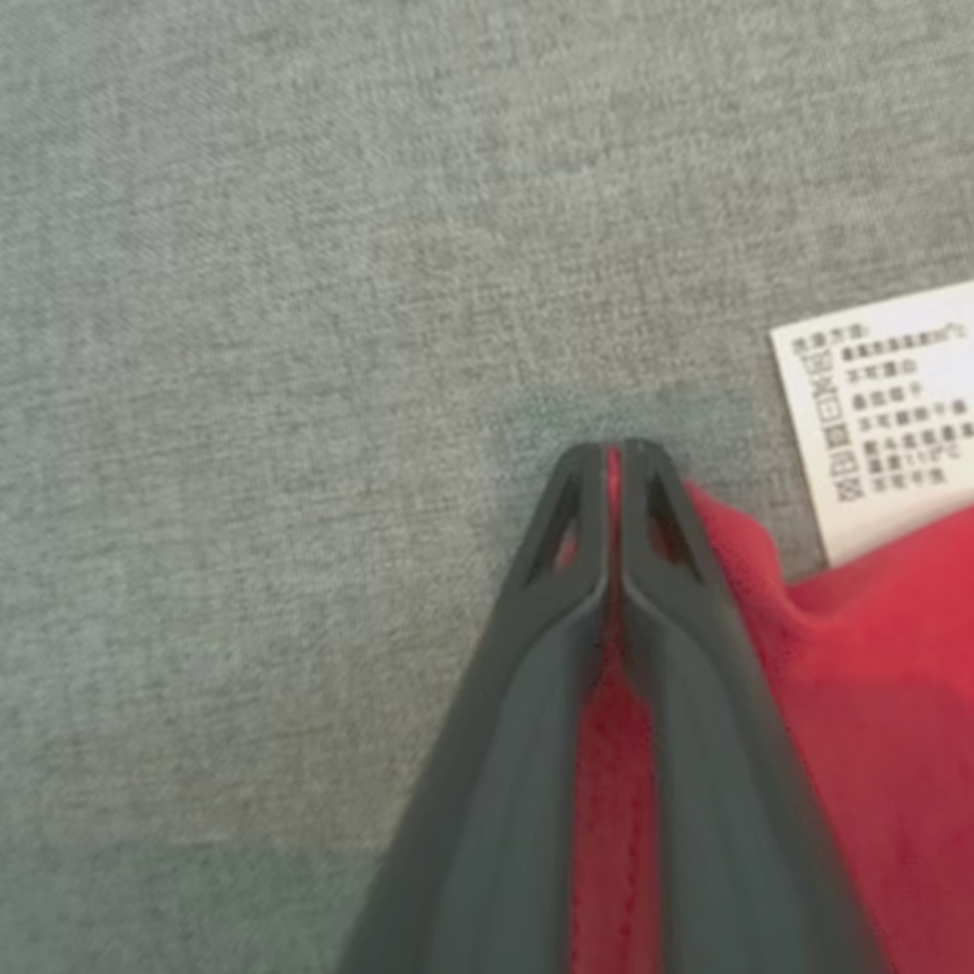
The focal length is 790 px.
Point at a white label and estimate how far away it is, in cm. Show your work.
Pixel: (893, 369)
Edges: (876, 302), (933, 518)
Span in pixels = √((933 − 876)² + (518 − 302)²) = 223 px
True span ≈ 2.6 cm
Distance from the camera = focal length × true span / span in pixels = 790 × 2.6 / 223 = 9.2 cm
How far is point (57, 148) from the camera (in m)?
0.106
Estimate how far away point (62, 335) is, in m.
0.103
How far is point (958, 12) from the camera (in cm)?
9.6
